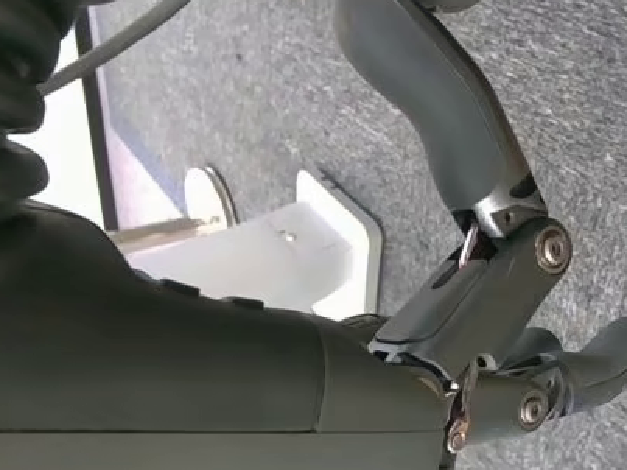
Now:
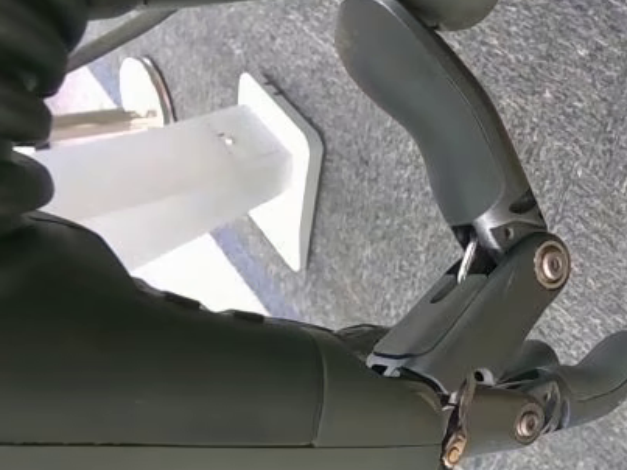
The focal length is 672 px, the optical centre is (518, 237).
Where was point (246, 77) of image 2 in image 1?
[303, 174]
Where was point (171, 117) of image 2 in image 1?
[234, 220]
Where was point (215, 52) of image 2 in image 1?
[272, 153]
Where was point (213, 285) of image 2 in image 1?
hidden
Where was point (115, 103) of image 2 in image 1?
[182, 212]
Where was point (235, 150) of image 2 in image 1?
[296, 246]
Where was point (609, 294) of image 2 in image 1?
out of view
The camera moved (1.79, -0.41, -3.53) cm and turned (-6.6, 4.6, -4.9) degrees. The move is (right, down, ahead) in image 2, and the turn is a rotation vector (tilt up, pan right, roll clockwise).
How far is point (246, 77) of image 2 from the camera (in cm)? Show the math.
Match in image 1: (303, 174)
Lens distortion: small
With the camera's turn undone = (303, 174) rotated by (6.6, -4.6, 4.9) degrees = (247, 70)
Disparity in y = 70 - 77 = -7 px, too small to triangulate
Estimated depth ≈ 130.2 cm
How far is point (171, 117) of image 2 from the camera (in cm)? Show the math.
Match in image 1: (234, 220)
Lens distortion: small
With the camera's turn undone = (234, 220) rotated by (6.6, -4.6, 4.9) degrees = (170, 112)
Disparity in y = 112 - 117 = -5 px, too small to triangulate
Estimated depth ≈ 169.1 cm
